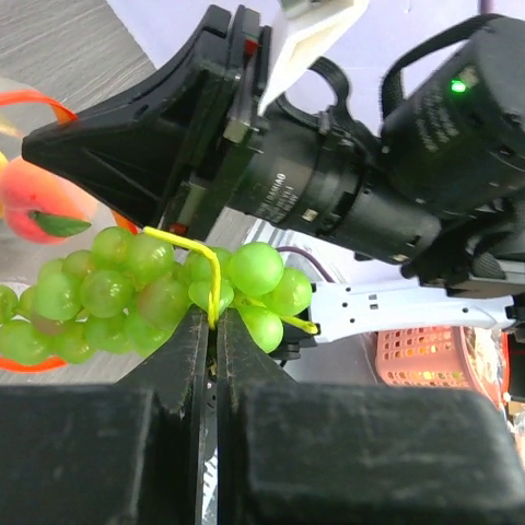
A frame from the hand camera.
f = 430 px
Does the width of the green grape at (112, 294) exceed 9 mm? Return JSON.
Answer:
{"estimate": true}
